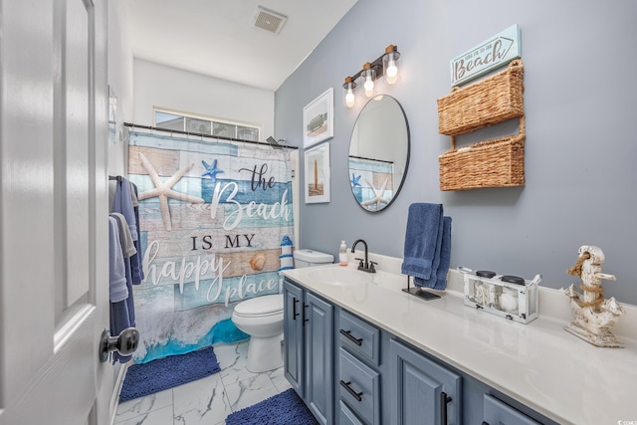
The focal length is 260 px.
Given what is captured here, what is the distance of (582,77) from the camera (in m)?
0.89

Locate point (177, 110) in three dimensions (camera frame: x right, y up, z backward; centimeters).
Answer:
(-144, 104, -269)

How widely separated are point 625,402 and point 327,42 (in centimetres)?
253

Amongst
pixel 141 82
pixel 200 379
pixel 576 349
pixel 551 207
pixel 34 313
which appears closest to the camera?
pixel 34 313

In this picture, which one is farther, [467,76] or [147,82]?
[147,82]

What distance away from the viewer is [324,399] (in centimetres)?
131

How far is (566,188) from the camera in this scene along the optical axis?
931 mm

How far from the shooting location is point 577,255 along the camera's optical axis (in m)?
0.91

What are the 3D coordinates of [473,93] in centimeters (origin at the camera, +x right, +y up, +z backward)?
(65, 50, -111)

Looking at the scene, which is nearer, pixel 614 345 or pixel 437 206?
pixel 614 345

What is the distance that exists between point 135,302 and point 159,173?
1001mm

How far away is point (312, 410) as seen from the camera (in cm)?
142

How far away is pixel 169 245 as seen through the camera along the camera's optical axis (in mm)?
2115

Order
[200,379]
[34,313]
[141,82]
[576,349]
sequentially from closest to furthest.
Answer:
[34,313]
[576,349]
[200,379]
[141,82]

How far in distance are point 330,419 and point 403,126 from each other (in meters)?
1.57

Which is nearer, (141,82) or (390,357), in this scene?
(390,357)

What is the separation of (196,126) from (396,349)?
2.87 meters

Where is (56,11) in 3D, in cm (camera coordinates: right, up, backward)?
(-43, 33, -43)

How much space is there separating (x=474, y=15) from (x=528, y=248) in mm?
1045

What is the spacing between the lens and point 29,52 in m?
0.32

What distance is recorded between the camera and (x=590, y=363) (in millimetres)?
678

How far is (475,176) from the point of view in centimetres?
112

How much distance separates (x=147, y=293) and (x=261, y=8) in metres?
2.30
